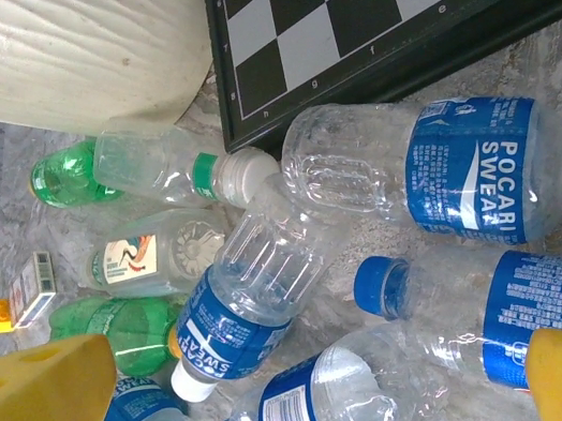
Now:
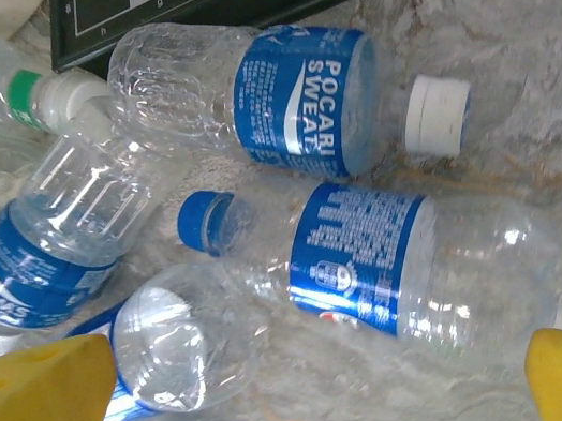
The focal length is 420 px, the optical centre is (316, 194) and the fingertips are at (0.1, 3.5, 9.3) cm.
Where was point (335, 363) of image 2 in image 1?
out of view
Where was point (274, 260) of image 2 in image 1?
[464, 335]
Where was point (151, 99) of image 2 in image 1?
[323, 180]
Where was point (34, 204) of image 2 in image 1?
[229, 275]
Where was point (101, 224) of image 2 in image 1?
[283, 290]
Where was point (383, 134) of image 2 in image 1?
out of view
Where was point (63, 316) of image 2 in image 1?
[254, 368]
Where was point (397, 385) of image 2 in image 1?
out of view
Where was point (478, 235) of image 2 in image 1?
out of view
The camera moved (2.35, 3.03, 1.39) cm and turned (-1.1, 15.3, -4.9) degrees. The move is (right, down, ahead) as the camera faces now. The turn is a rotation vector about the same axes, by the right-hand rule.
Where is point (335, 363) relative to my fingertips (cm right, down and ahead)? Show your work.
In image 1: out of view, so can't triangulate
Depth ≈ 19.9 cm
Right of the camera = (x - centre x) × depth / focal length = (335 - 316) × 19.9 / 420 = 0.9 cm
Down from the camera = (y - centre y) × depth / focal length = (363 - 194) × 19.9 / 420 = 8.0 cm
From the fingertips = (right, down, depth) - fingertips = (0.9, 8.0, 19.9) - (0.1, 3.5, 9.3) = (0.8, 4.5, 10.6) cm
Is that point where the fingertips would close? no
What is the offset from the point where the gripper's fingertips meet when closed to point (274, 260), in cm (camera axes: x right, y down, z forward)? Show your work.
In image 1: (464, 335)
Lens distortion: small
Corrected for the turn = (464, 335) rotated by (1.1, -15.3, 4.9) degrees = (335, 326)
Parallax in y = 326 - 260 = 66 px
Pixels from centre = 326 - 194 = 132 px
Depth = (focal length × move down - pixels from centre × move ahead) / parallax = (420 × 3.03 - 132 × 1.39) / 66 = (1272.6 - 183.48) / 66 = 1089.12 / 66 = 16.5 cm
Right of the camera = (x - centre x) × depth / focal length = (274 - 316) × 16.5 / 420 = -1.6 cm
Down from the camera = (y - centre y) × depth / focal length = (260 - 194) × 16.5 / 420 = 2.6 cm
From the fingertips = (right, down, depth) - fingertips = (-1.6, 2.6, 16.5) - (0.1, 3.5, 9.3) = (-1.7, -0.9, 7.2) cm
Is that point where the fingertips would close? no
